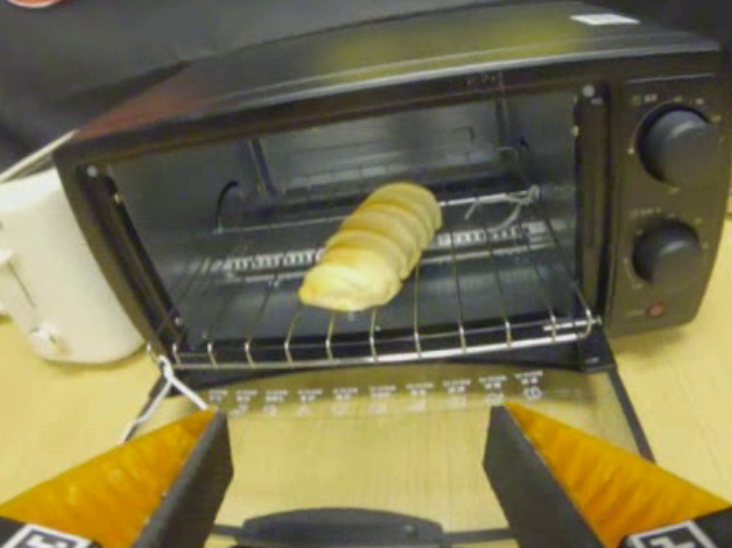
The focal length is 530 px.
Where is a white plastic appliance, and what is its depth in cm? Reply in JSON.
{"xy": [41, 260], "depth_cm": 28.5}
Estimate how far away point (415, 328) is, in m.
0.27
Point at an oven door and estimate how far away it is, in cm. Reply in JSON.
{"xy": [380, 468], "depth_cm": 23.2}
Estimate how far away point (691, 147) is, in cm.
18.6
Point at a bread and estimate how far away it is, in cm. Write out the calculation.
Position in the image: (374, 246)
Edge pixels: (338, 230), (411, 274)
Apparent size = √((411 − 338)² + (274 − 230)²) = 85 px
Actual size ≈ 4.6 cm
Distance = focal length × actual size ÷ apparent size = 530 × 4.6 ÷ 85 = 28.7 cm
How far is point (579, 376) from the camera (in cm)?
26.4
